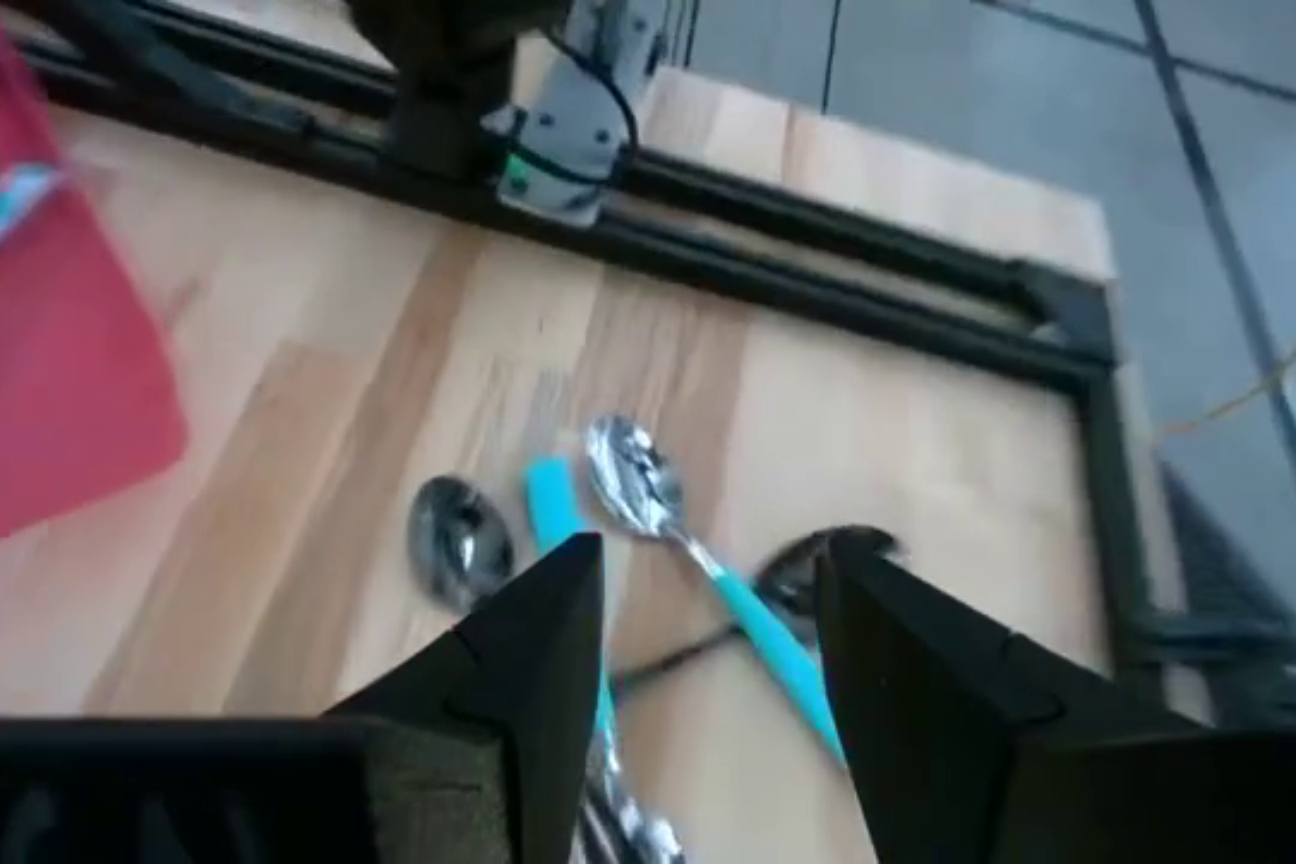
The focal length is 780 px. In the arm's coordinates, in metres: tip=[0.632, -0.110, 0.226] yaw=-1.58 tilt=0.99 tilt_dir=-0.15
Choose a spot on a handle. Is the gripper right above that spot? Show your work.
Handle: at (546, 500)
Going straight down, the gripper lands at: (532, 821)
Offset right in the picture ≈ -0.007 m
Offset up in the picture ≈ 0.120 m
Picture right, in the arm's axes = (cos(yaw), sin(yaw)) = (cos(-1.58), sin(-1.58)) = (-0.009, -1.000)
Picture up, in the arm's axes = (-sin(yaw), cos(yaw)) = (1.000, -0.009)
Move = offset right × picture right + offset up × picture up = -0.007 × (-0.009, -1.000) + 0.120 × (1.000, -0.009) = (0.120, 0.006) m
Goal = tip + move = (0.632, -0.110) + (0.120, 0.006) = (0.752, -0.104) m
Length of the move = √(0.120² + 0.006²) = 0.120 m
Lined up (within 0.02 m)? 0.120 ≥ 0.02, so no
